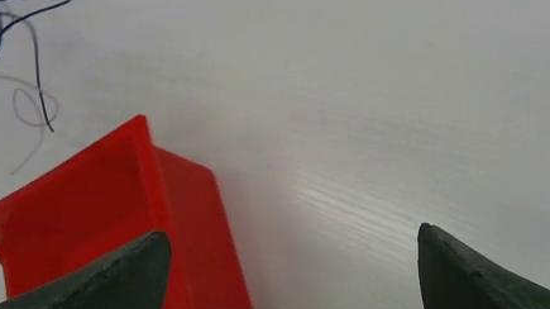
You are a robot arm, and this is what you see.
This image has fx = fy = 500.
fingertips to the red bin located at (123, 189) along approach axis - 4.8 inches
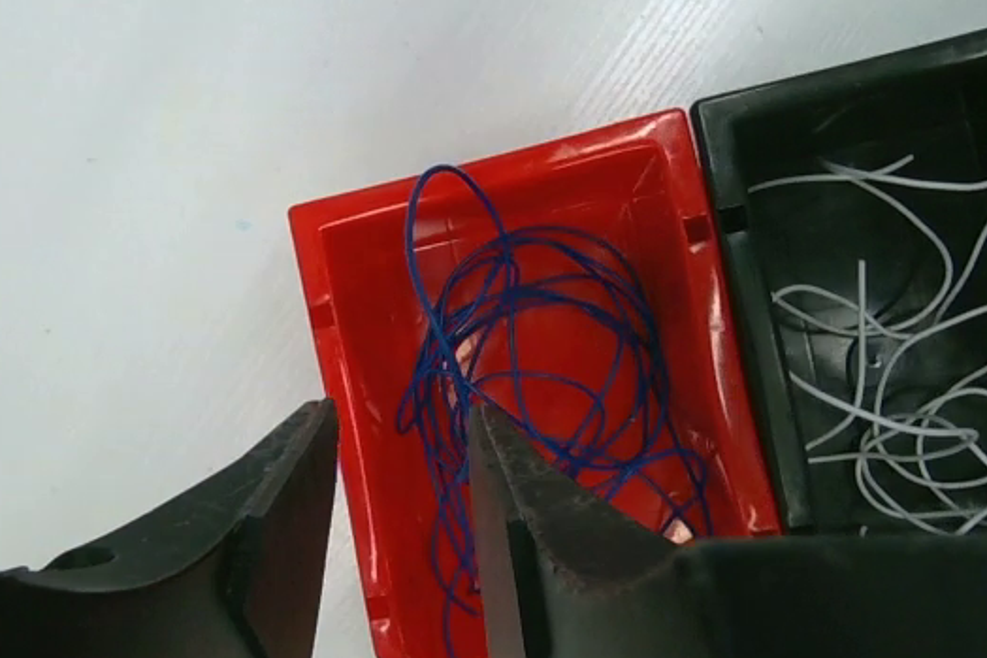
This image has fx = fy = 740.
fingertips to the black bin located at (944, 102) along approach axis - 4.5 inches
